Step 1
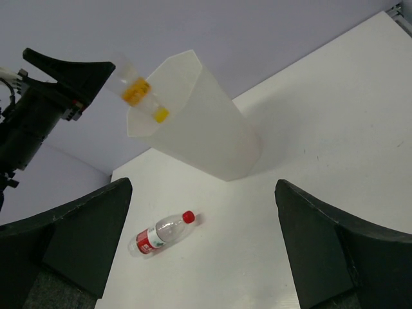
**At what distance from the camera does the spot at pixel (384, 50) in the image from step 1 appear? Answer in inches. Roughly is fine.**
22

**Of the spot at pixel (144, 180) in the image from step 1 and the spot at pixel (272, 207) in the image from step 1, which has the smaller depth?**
spot at pixel (272, 207) in the image from step 1

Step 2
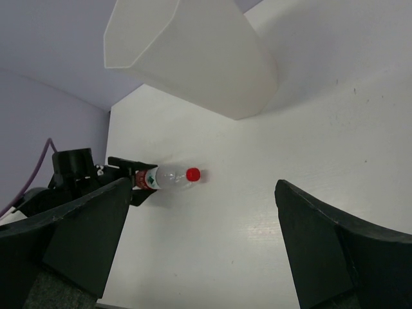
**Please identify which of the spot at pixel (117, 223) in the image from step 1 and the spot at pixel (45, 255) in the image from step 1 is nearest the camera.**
spot at pixel (45, 255) in the image from step 1

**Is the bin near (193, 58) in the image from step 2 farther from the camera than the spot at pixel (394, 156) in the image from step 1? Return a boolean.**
false

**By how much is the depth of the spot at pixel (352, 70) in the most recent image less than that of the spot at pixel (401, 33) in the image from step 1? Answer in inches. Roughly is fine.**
5

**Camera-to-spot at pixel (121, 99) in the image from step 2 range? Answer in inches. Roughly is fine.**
38

